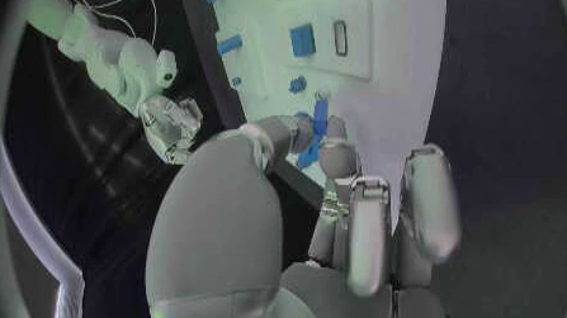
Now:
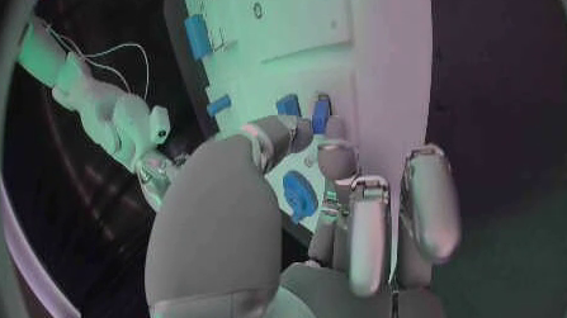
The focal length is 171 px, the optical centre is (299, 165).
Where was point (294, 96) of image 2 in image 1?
[309, 26]
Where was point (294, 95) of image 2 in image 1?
[309, 25]
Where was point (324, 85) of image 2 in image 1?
[340, 12]
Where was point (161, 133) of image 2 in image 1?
[167, 76]
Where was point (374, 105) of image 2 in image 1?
[391, 34]
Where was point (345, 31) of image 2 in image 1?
out of view
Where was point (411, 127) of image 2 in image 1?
[427, 58]
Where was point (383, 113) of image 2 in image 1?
[399, 42]
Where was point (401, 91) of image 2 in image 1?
[418, 21]
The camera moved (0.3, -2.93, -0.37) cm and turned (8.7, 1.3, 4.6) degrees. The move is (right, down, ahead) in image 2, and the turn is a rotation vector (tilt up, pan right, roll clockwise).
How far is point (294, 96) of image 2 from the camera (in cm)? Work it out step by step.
Same point in image 1: (309, 26)
Lens distortion: too large to triangulate
Depth ≈ 15.0 cm
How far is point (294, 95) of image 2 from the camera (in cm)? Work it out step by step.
Same point in image 1: (309, 25)
Lens distortion: too large to triangulate
Depth ≈ 15.0 cm
